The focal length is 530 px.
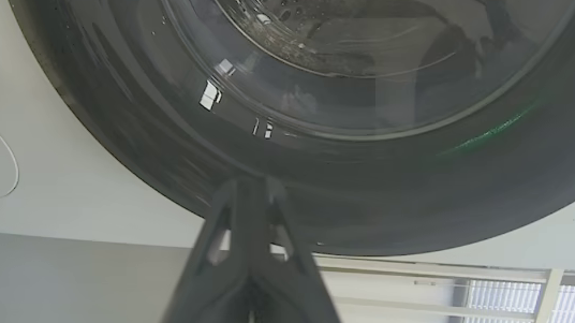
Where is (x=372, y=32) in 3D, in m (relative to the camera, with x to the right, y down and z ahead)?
(0.062, -0.093, 0.375)

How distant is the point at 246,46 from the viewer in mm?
385

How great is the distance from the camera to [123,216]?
51.3 cm

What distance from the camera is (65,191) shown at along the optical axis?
1.650 ft

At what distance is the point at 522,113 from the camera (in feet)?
1.199

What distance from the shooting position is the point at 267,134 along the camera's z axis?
399 mm

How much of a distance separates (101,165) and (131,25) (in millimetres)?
170

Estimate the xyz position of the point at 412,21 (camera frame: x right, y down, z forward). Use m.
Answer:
(0.088, -0.098, 0.362)

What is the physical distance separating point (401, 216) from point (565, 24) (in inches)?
6.88

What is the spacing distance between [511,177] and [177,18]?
0.264 m

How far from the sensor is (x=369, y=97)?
395 millimetres

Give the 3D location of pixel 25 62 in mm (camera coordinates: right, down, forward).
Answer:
(-218, -81, 417)

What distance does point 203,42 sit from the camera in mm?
378

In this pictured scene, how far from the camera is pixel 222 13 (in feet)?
1.222

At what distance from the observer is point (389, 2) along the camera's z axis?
1.182ft
